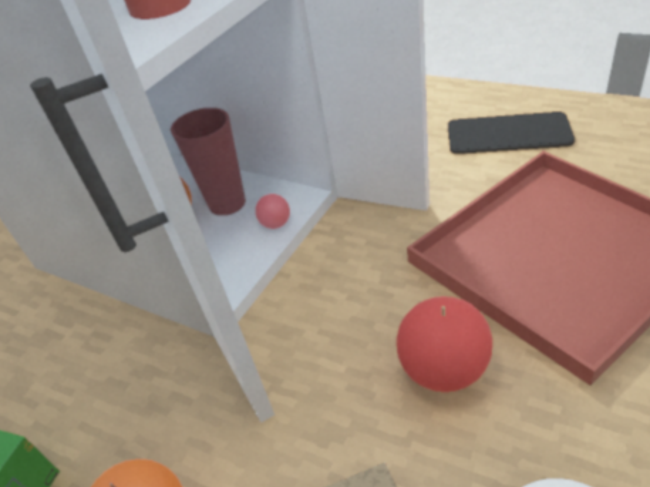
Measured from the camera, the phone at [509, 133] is 31in away.
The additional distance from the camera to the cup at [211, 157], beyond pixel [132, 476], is 9in.
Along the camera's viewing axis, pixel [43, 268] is 28in out.
